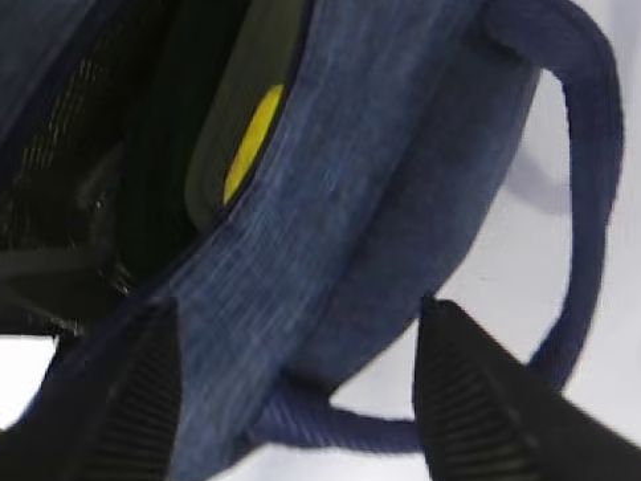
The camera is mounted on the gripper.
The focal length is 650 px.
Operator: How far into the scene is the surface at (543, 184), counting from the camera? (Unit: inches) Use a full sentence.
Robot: Relative to the camera, the surface at (543, 184) sits at a depth of 12.0 inches.
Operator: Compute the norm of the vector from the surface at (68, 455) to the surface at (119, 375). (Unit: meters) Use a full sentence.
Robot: The surface at (119, 375) lies at a distance from the surface at (68, 455) of about 0.018 meters.
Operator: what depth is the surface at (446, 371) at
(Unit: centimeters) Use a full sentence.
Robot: From the lens, the surface at (446, 371) is about 10.1 centimeters away.
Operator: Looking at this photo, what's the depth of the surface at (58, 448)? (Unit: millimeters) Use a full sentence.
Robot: The surface at (58, 448) lies at roughly 74 millimeters from the camera.
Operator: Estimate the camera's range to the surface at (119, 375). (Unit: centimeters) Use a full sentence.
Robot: Relative to the camera, the surface at (119, 375) sits at a depth of 9.0 centimeters.
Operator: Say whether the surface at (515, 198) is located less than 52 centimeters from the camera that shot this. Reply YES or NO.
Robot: YES.
